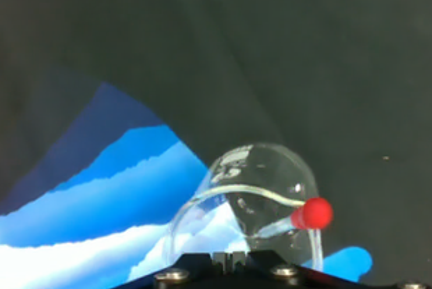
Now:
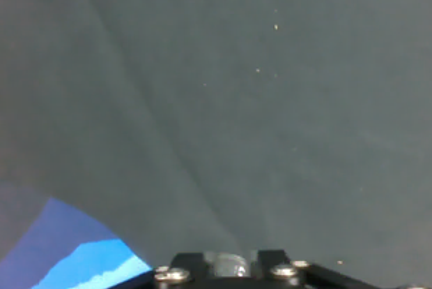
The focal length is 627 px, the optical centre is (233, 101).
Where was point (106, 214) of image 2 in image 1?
[153, 100]
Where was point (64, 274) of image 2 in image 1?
[113, 158]
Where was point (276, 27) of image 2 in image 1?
out of view
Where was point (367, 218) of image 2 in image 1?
[416, 113]
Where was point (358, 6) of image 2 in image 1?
out of view
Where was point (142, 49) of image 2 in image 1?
out of view
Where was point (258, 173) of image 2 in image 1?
[304, 63]
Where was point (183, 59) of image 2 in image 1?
out of view
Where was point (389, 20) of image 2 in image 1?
out of view
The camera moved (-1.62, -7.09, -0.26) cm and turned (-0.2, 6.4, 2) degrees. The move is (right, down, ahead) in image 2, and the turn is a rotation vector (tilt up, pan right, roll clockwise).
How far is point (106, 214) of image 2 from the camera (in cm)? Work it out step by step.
Match in image 1: (153, 100)
Lens distortion: small
Without the rotation = (153, 100) rotated by (0.2, -6.4, -2) degrees = (80, 102)
Shift in y = 102 - 214 = -112 px
Pixels from centre = 102 - 101 = 1 px
Depth = (focal length * move down - pixels from centre * move ahead) / shift = (627 * (-7.09) - 1 * (-0.26)) / (-112) = (-4445.43 - (-0.26)) / (-112) = -4445.17 / (-112) = 39.7 cm
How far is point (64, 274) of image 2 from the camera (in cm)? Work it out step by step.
Match in image 1: (113, 158)
Lens distortion: small
Without the rotation = (113, 158) rotated by (0.2, -6.4, -2) degrees = (41, 163)
Shift in y = 163 - 274 = -111 px
Pixels from centre = 163 - 101 = 62 px
Depth = (focal length * move down - pixels from centre * move ahead) / shift = (627 * (-7.09) - 62 * (-0.26)) / (-111) = (-4445.43 - (-16.12)) / (-111) = -4429.31 / (-111) = 39.9 cm
